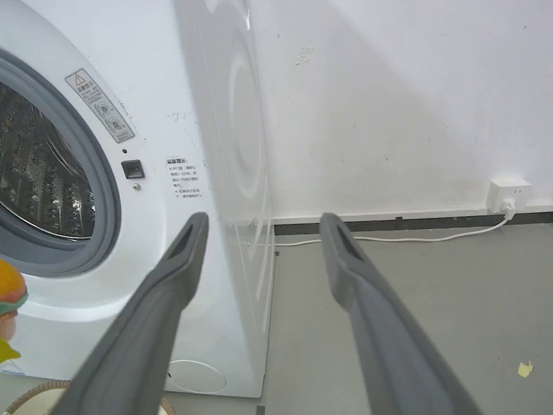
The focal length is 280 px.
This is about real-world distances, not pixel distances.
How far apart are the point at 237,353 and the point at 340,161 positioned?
1.931ft

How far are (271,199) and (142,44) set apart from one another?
0.658 metres

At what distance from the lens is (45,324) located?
45.4cm

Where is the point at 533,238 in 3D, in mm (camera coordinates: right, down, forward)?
(745, 91, 847)

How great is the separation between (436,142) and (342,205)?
30.8 cm

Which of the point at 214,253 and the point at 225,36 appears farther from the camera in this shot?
the point at 225,36

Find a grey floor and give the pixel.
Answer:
(407, 300)

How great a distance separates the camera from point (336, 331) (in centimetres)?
65.7

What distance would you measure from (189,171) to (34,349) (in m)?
0.533

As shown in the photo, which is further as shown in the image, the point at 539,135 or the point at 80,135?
the point at 539,135

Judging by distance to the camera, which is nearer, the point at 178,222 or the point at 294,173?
the point at 178,222

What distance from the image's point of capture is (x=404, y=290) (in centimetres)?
73.8

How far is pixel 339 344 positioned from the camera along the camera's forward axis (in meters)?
0.629

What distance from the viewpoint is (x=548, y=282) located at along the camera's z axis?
714mm

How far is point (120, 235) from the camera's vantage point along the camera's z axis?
369mm

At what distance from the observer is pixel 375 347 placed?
0.069 metres

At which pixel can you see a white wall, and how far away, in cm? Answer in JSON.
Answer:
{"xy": [407, 104], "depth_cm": 74.9}

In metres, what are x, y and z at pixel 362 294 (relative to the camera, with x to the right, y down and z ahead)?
(0.023, 0.024, 0.079)

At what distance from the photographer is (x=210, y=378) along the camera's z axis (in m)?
0.495
